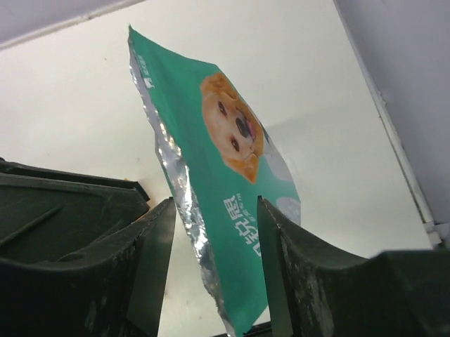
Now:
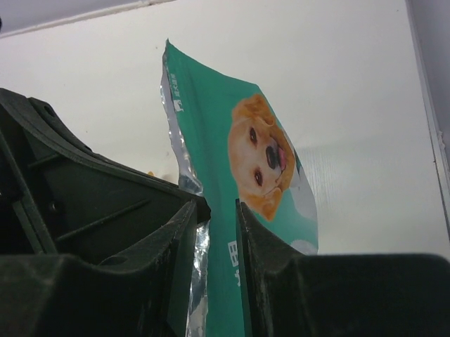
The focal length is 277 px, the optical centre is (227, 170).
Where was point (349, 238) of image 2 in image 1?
[324, 199]
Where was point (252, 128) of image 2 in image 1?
[219, 102]
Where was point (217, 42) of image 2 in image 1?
[165, 44]
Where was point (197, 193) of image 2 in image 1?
moved
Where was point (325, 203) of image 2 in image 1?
[296, 173]
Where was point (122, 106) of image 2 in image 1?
[82, 122]
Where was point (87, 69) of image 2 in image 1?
[36, 92]
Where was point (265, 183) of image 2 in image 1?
[242, 149]
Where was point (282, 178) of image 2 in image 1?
[255, 146]
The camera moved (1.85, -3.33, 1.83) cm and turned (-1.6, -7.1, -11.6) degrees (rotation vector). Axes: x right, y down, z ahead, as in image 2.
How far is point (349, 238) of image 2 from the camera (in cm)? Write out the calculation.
Match in image 1: (324, 199)
Lens distortion: small
Corrected for the turn = (324, 199) rotated by (1.6, 7.1, 11.6) degrees = (356, 216)
Shift in y = 216 − 238 = -22 px
Pixels from centre = 216 − 170 = 46 px
Depth = (focal length × move down − pixels from centre × move ahead) ÷ shift = (277 × (-3.33) − 46 × 1.83) ÷ (-22) = (-922.41 − 84.18) ÷ (-22) = -1006.59 ÷ (-22) = 45.8 cm
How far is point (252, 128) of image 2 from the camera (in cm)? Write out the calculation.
Match in image 1: (219, 102)
Lens distortion: small
Corrected for the turn = (219, 102) rotated by (1.6, 7.1, 11.6) degrees = (268, 97)
Shift in y = 97 − 128 = -31 px
Pixels from centre = 97 − 170 = -73 px
Depth = (focal length × move down − pixels from centre × move ahead) ÷ shift = (277 × (-3.33) − (-73) × 1.83) ÷ (-31) = (-922.41 − (-133.59)) ÷ (-31) = -788.82 ÷ (-31) = 25.4 cm
